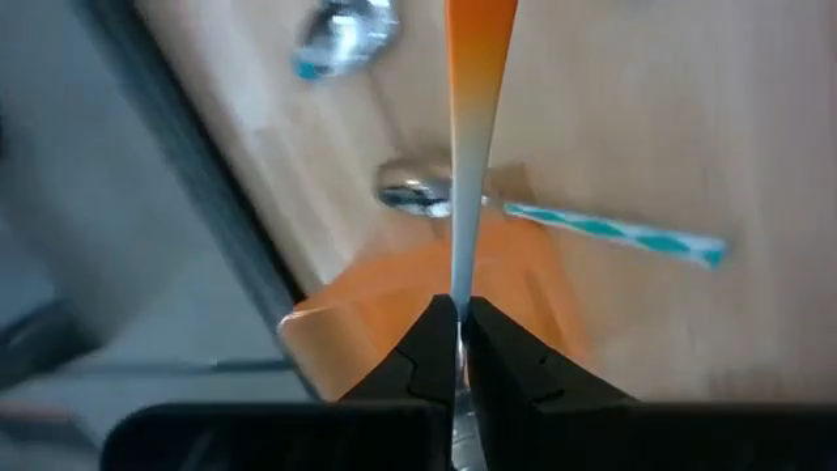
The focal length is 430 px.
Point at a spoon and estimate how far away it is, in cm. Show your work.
Pixel: (353, 25)
Opposite edges: (301, 40), (391, 40)
Apparent size = 391 - 301 = 90 px
Real size ~ 5.1 cm
Distance from the camera = focal length * real size / apparent size = 430 * 5.1 / 90 = 24.4 cm
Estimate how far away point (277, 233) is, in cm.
33.7
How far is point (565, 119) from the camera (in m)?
0.229
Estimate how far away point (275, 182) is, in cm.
31.3
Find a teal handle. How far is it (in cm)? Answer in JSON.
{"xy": [699, 249], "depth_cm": 23.0}
